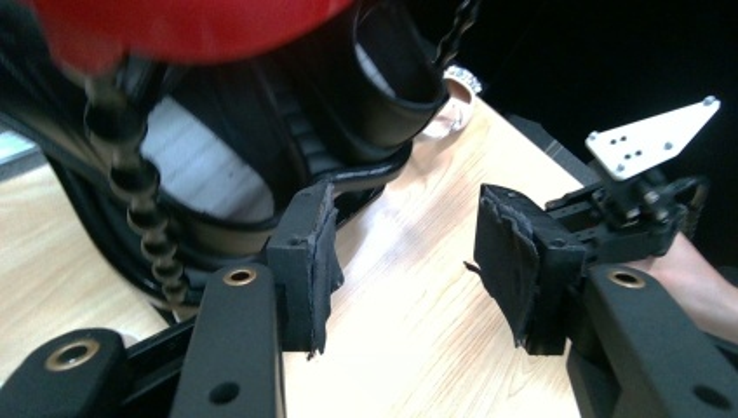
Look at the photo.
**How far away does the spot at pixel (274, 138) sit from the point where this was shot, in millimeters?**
230 millimeters

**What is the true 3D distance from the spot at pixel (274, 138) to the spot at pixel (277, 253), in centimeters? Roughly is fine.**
17 centimeters

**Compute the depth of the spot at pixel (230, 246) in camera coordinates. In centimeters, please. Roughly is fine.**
22 centimeters

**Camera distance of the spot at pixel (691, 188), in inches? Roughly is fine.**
11 inches

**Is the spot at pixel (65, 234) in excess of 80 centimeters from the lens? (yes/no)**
no

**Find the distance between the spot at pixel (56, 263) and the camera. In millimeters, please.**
320 millimeters

